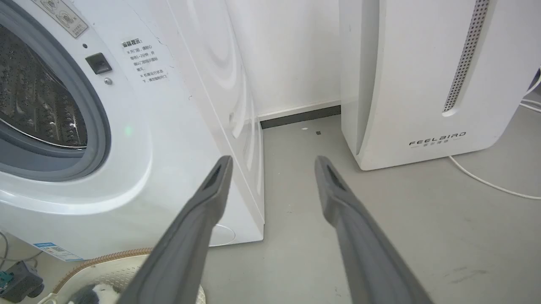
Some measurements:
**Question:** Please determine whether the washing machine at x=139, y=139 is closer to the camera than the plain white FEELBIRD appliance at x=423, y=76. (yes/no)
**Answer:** yes

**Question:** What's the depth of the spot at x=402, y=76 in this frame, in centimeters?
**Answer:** about 40.4 centimeters

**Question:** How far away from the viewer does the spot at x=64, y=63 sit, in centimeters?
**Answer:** about 24.3 centimeters

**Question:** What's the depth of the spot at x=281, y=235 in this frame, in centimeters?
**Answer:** about 54.2 centimeters

